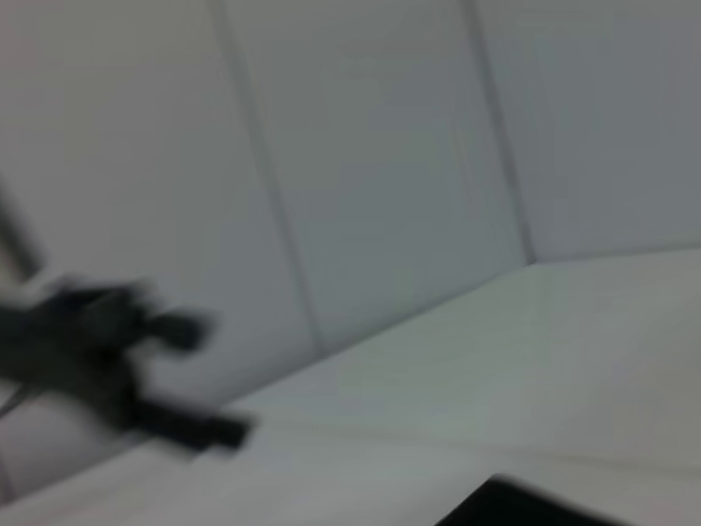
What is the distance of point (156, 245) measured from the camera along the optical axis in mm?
929

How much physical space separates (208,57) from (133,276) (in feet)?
0.845

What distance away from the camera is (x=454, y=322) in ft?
3.434

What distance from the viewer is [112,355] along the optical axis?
40.1 centimetres

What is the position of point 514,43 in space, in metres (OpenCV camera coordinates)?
(0.221, -0.297, 1.189)

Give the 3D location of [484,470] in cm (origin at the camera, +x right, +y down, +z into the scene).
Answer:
(9.0, 14.0, 57.9)

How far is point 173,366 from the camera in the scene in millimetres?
938

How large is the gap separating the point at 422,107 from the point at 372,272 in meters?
0.235

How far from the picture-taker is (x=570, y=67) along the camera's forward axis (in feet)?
3.745

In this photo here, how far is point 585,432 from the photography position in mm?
602

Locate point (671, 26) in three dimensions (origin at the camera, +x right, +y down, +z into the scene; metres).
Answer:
(0.373, -0.275, 1.028)

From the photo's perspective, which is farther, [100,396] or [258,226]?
[258,226]

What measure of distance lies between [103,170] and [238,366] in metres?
0.263

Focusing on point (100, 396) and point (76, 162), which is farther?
point (76, 162)

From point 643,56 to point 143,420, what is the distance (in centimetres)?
85.6

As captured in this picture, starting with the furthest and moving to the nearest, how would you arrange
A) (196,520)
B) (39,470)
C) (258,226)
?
1. (258,226)
2. (39,470)
3. (196,520)

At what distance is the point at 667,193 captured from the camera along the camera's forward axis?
1.100 m

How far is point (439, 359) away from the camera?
2.949 feet

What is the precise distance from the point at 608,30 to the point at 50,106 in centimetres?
66.5

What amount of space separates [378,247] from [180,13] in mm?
369

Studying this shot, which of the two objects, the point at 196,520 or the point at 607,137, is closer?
the point at 196,520

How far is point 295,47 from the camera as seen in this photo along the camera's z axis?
1040 mm

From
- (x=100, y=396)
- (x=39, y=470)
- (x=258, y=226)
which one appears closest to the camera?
(x=100, y=396)
